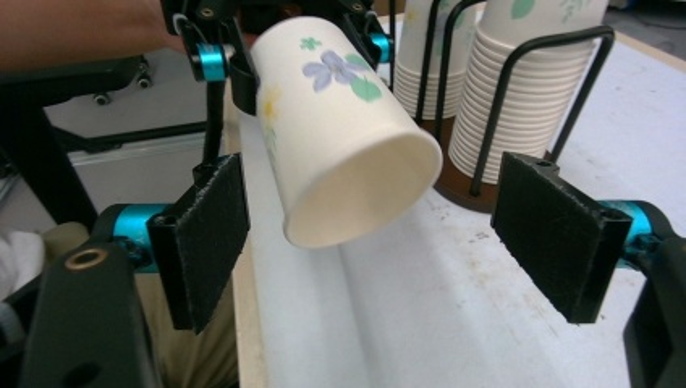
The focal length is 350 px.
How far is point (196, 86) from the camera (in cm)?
183.8
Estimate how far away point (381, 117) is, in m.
0.12
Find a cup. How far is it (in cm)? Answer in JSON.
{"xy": [332, 133], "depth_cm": 11.5}
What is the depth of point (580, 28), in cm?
19.3
